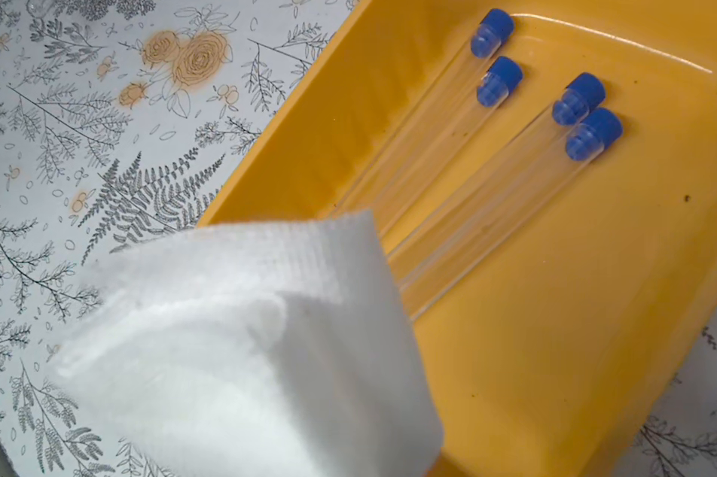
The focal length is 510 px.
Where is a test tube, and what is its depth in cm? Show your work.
Location: (491, 205)
Edge pixels: (474, 174), (520, 225)
Span in the image = √((520 − 474)² + (225 − 174)²) = 69 px
True span ≈ 3.1 cm
Distance from the camera = focal length × true span ÷ span in the image = 510 × 3.1 ÷ 69 = 22.9 cm
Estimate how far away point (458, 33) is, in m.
0.266
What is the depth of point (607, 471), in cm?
13.3
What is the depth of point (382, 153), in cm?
26.2
